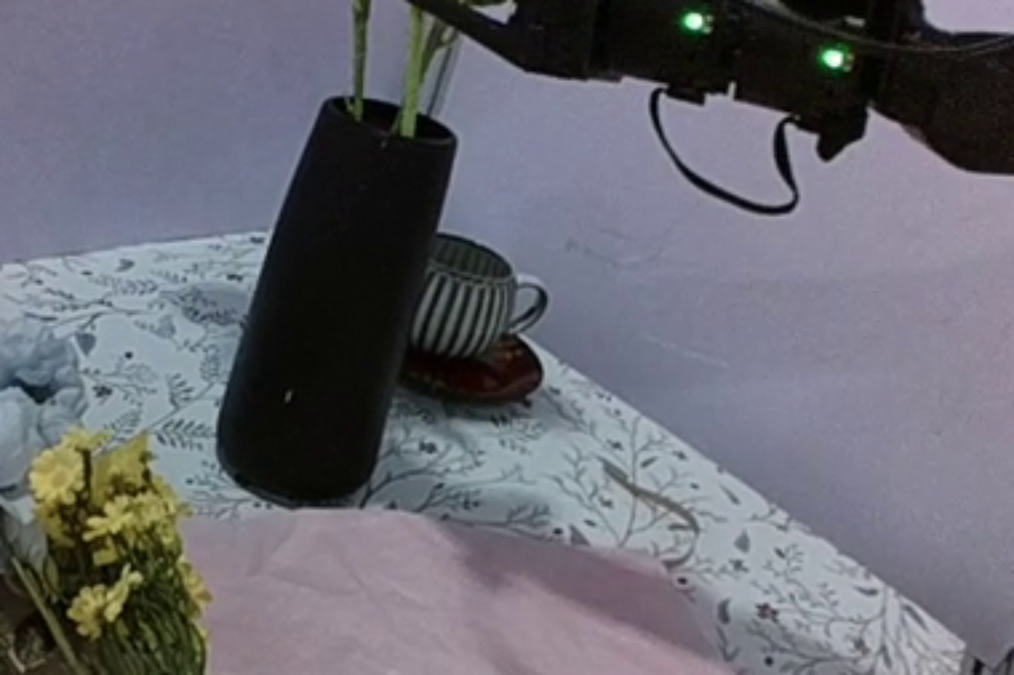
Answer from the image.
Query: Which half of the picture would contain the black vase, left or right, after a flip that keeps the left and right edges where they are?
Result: Left
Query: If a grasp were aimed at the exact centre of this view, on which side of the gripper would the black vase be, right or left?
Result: Left
